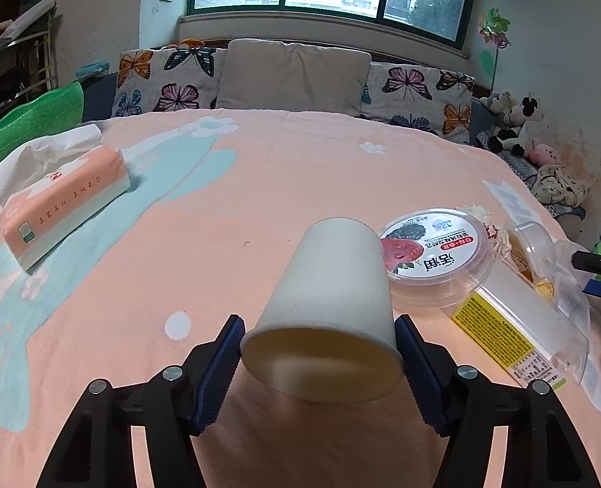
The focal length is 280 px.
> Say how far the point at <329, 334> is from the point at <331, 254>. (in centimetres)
4.7 cm
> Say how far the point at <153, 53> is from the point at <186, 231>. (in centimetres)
108.9 cm
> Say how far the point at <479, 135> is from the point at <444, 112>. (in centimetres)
33.1 cm
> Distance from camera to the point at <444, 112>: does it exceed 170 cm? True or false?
False
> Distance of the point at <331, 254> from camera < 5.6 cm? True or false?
False
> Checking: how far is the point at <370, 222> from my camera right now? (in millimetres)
251 mm
